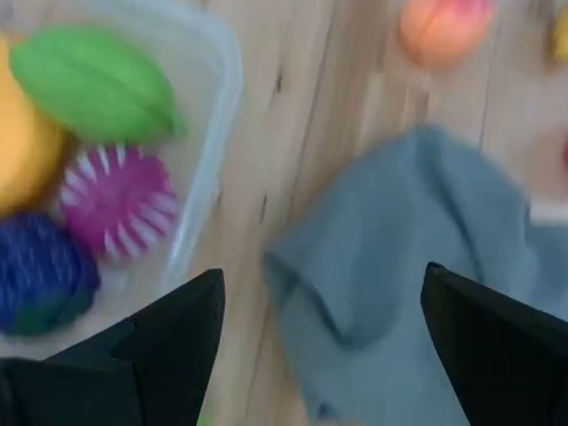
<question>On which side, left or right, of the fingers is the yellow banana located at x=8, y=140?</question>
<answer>That's left.</answer>
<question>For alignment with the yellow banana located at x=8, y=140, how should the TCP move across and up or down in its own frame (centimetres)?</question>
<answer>Move the gripper 14 centimetres to the left and 3 centimetres up.</answer>
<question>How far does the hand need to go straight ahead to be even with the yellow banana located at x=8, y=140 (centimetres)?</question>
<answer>8 centimetres ahead.</answer>
